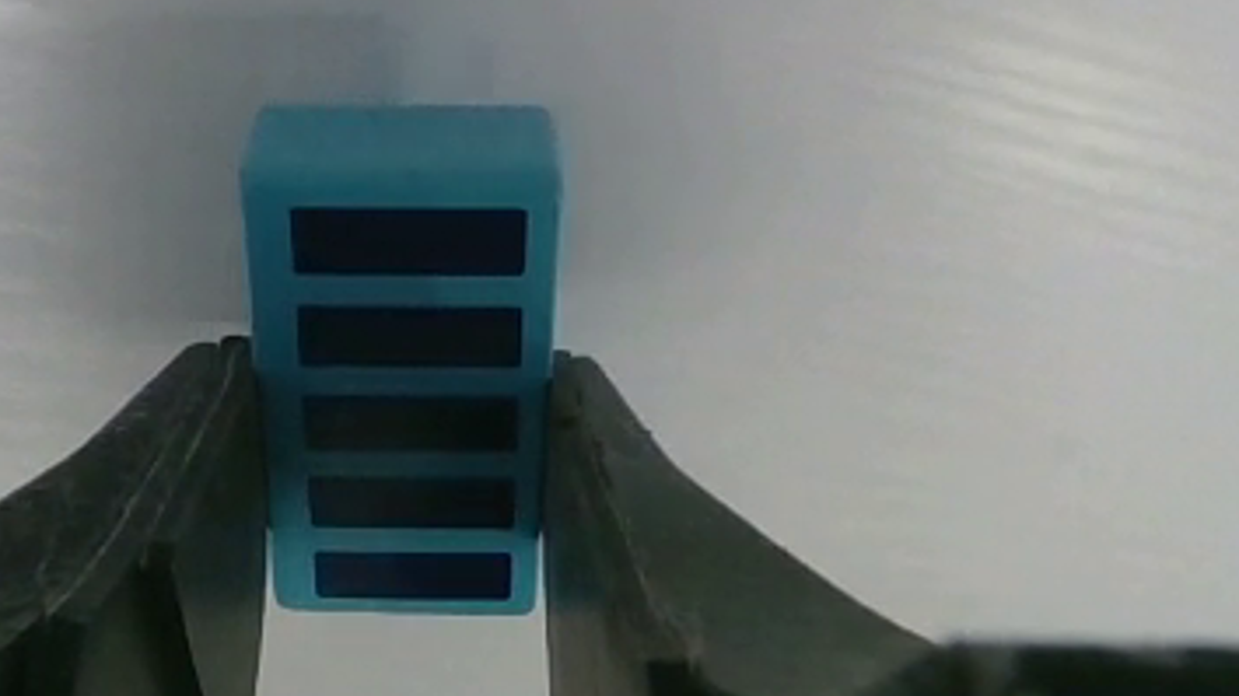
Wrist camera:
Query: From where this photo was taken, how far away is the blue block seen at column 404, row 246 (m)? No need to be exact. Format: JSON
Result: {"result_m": 0.13}
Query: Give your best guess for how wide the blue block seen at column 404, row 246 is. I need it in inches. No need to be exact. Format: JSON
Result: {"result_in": 1}
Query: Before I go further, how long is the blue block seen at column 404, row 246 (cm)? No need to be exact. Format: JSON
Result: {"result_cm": 5}
